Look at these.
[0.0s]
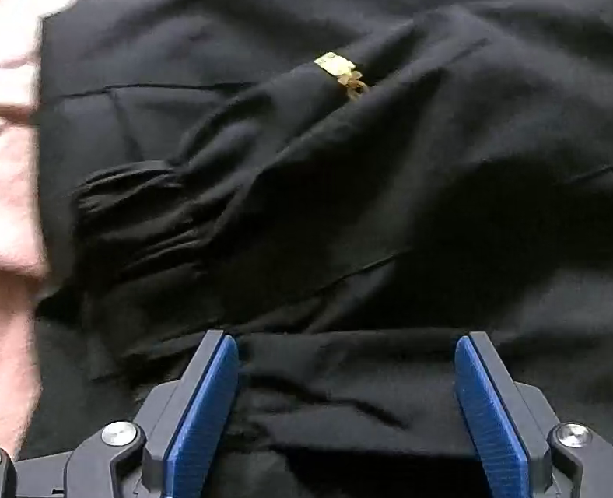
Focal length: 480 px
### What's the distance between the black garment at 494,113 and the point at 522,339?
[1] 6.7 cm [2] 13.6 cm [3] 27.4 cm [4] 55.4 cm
1

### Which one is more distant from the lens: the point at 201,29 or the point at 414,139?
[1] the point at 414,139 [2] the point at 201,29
2

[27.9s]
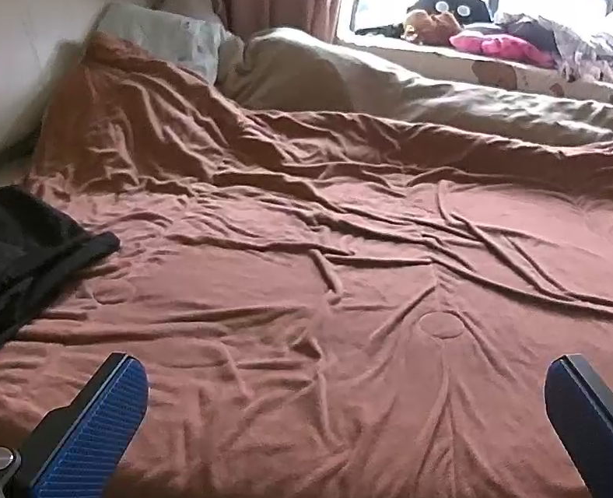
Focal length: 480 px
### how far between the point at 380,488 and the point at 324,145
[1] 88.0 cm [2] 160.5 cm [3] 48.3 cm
1

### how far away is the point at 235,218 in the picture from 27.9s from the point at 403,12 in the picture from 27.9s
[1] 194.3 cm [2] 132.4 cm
1

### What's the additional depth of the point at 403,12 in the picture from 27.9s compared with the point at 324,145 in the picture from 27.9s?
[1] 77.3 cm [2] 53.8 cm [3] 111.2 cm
3

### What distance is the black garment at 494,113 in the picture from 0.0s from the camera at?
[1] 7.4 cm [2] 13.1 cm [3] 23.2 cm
2

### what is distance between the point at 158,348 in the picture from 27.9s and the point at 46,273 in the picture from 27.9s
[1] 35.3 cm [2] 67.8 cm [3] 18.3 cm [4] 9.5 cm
3

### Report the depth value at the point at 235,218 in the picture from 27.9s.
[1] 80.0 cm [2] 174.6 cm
1

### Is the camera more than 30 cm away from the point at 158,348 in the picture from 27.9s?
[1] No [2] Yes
2

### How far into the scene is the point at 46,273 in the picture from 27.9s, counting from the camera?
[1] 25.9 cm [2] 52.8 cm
2

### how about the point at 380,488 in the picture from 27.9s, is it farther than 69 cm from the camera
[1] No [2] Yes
1

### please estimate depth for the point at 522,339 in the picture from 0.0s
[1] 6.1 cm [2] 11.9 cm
2

